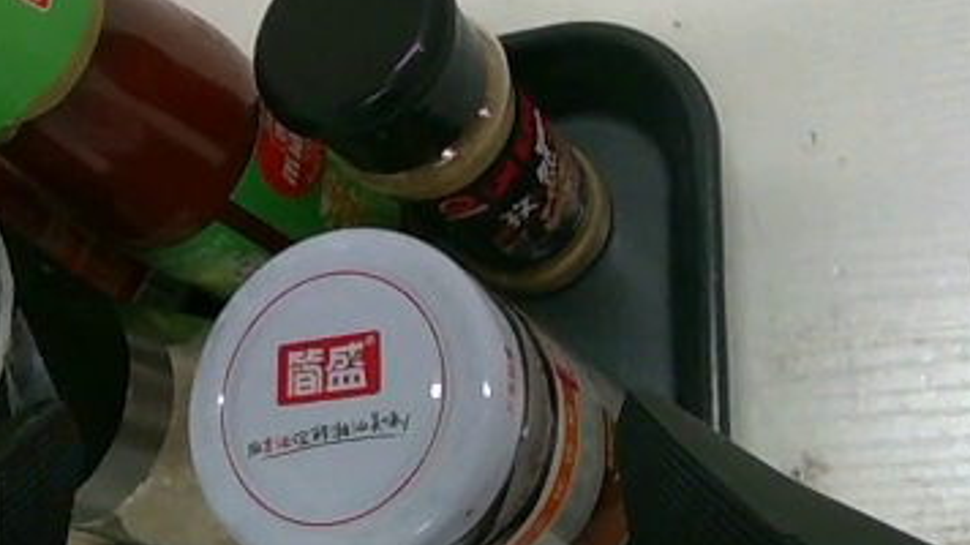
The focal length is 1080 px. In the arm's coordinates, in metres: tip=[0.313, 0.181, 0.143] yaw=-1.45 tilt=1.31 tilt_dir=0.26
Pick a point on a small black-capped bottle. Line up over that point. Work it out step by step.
Small black-capped bottle: at (371, 66)
Where the gripper would land: (434, 458)
Error right in the image ≈ -0.004 m
Error up in the image ≈ 0.069 m
Image right, in the arm's axes = (cos(yaw), sin(yaw)) = (cos(-1.45), sin(-1.45)) = (0.121, -0.993)
Image up, in the arm's axes = (-sin(yaw), cos(yaw)) = (0.993, 0.121)
Move = error right × image right + error up × image up = -0.004 × (0.121, -0.993) + 0.069 × (0.993, 0.121) = (0.068, 0.012) m
New position = tip + move = (0.313, 0.181) + (0.068, 0.012) = (0.381, 0.193) m
Length of the move = √(0.068² + 0.012²) = 0.069 m
Already lined up (within 0.02 m)? 0.069 ≥ 0.02, so no
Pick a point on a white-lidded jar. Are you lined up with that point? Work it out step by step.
White-lidded jar: at (390, 431)
Where the gripper would land: (434, 458)
Error right in the image ≈ -0.007 m
Error up in the image ≈ 0.006 m
Image right, in the arm's axes = (cos(yaw), sin(yaw)) = (cos(-1.45), sin(-1.45)) = (0.121, -0.993)
Image up, in the arm's axes = (-sin(yaw), cos(yaw)) = (0.993, 0.121)
Move = error right × image right + error up × image up = -0.007 × (0.121, -0.993) + 0.006 × (0.993, 0.121) = (0.005, 0.008) m
New position = tip + move = (0.313, 0.181) + (0.005, 0.008) = (0.318, 0.189) m
Length of the move = √(0.005² + 0.008²) = 0.009 m
Lined up (within 0.02 m)? 0.009 < 0.02, so yes
